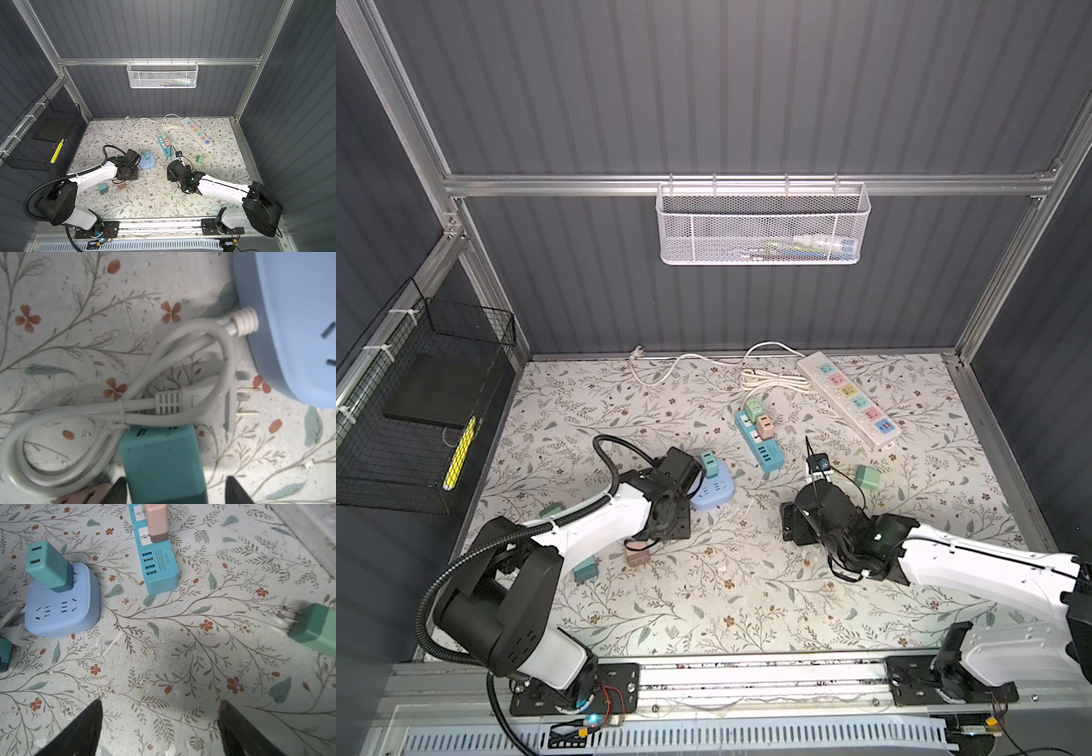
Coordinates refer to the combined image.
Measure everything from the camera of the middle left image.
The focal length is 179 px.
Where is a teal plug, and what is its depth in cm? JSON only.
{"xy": [162, 468], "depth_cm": 8.9}
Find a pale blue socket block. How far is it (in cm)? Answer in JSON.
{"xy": [333, 309], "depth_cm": 7.2}
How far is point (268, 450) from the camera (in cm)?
11.6
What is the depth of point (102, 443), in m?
0.112
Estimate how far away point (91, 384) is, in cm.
11.0
